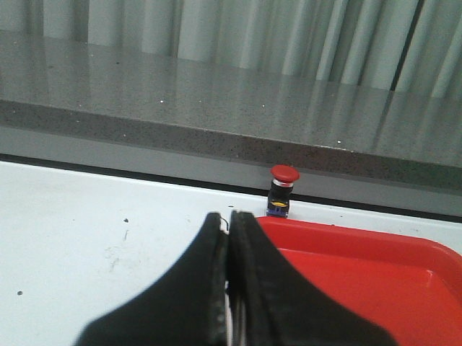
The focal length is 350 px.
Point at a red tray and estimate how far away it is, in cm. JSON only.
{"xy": [400, 281], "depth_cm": 40.8}
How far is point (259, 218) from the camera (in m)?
0.428
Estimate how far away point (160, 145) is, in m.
0.523
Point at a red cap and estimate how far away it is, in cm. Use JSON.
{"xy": [284, 173], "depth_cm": 46.2}
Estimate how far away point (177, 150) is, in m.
0.525
